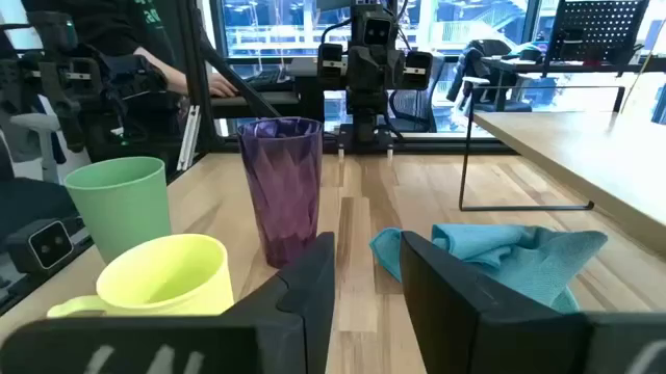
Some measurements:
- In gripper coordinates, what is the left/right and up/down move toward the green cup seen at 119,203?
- The sideways and vertical offset from the gripper's axis to the green cup seen at 119,203 is 8.5 inches left and 2.6 inches down.
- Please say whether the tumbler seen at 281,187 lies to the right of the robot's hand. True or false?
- False
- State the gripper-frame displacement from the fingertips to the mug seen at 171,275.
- In the tool frame, the mug seen at 171,275 is offset from the fingertips by 6.2 inches left, 4.7 inches down and 6.0 inches forward.
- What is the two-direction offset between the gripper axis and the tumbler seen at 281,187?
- In the gripper frame, pointing the fingers straight at the tumbler seen at 281,187 calls for a shift of 2.7 inches left and 2.5 inches down.
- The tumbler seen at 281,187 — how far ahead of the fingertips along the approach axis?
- Measured along the approach axis, the fingertips are short of the tumbler seen at 281,187 by 9.0 inches.
